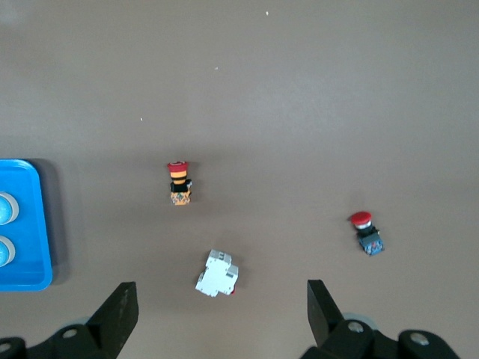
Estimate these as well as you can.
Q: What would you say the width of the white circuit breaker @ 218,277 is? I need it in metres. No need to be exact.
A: Just about 0.06 metres.
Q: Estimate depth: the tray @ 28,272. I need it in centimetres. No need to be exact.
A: About 59 centimetres.
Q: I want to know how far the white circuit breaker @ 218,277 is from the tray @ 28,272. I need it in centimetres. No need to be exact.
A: Around 40 centimetres, point to point.
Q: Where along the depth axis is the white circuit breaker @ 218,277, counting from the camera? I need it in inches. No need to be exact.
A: Looks like 22 inches.
